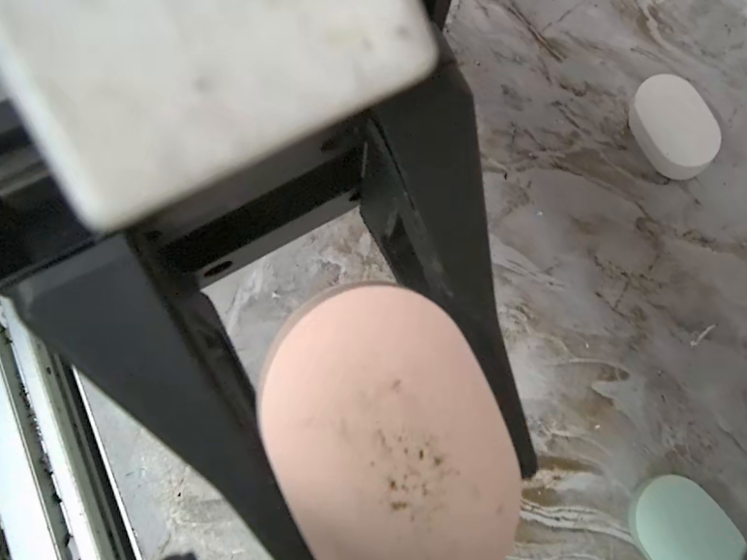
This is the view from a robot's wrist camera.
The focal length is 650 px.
In terms of distance from the viewer, the white case at column 673, row 124 is, compared with the pink charging case at column 389, row 447, farther.
For horizontal centring in the image, the white case at column 673, row 124 has to move to the left.
To reach the mint case at column 687, row 543, the pink charging case at column 389, row 447 would have to move horizontally in the image, toward the right.
Sliding the mint case at column 687, row 543 over to the pink charging case at column 389, row 447 would move it in the image in this vertical direction: up.
the mint case at column 687, row 543 is the destination; in depth from the camera, the pink charging case at column 389, row 447 goes farther
the on-screen vertical direction for getting the white case at column 673, row 124 to the mint case at column 687, row 543 is down
